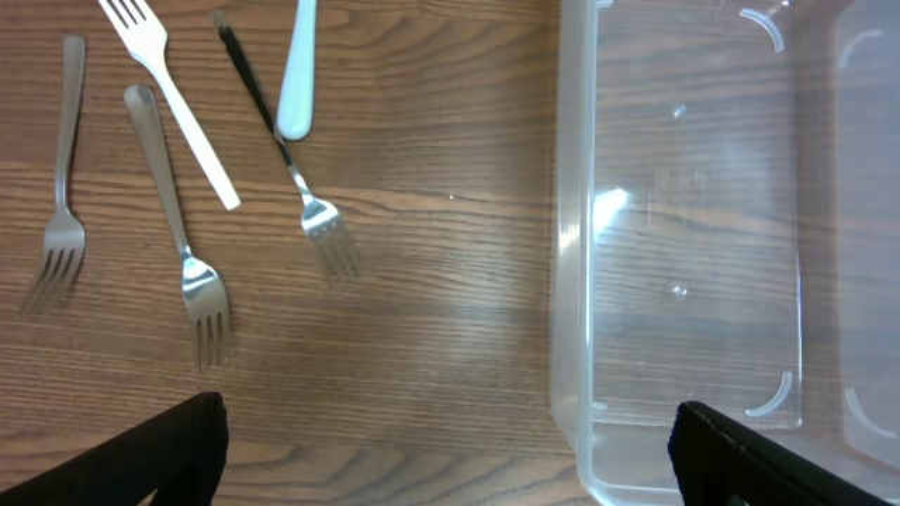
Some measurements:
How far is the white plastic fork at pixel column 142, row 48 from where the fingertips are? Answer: roughly 0.332 m
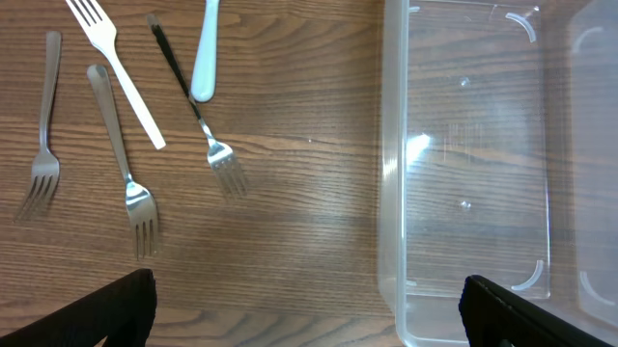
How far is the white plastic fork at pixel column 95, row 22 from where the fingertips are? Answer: roughly 0.345 m
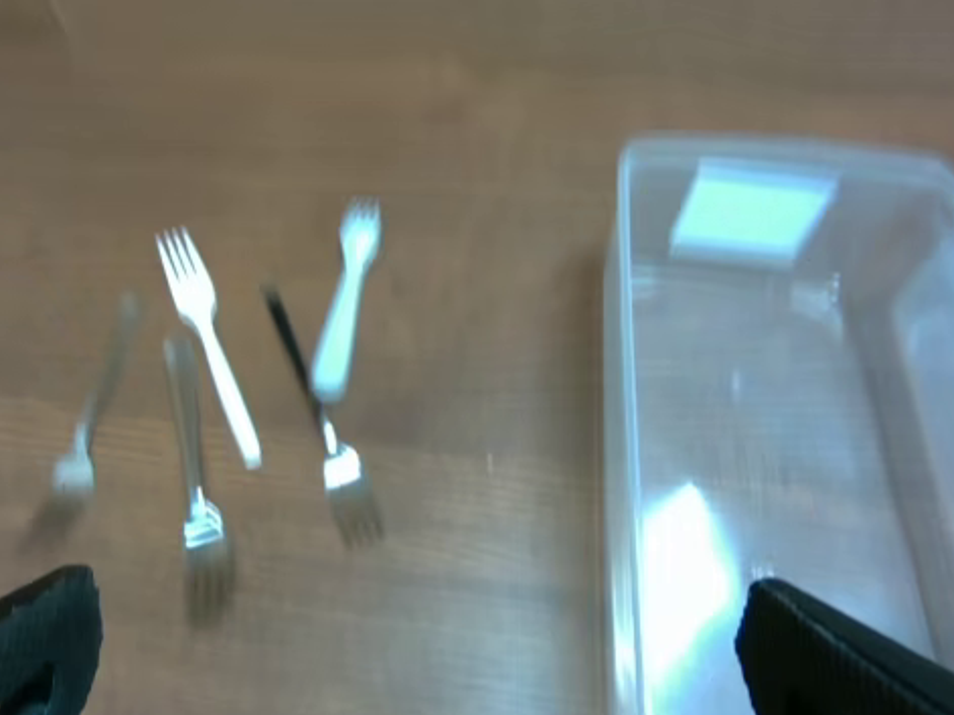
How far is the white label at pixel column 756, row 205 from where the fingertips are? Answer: roughly 0.389 m
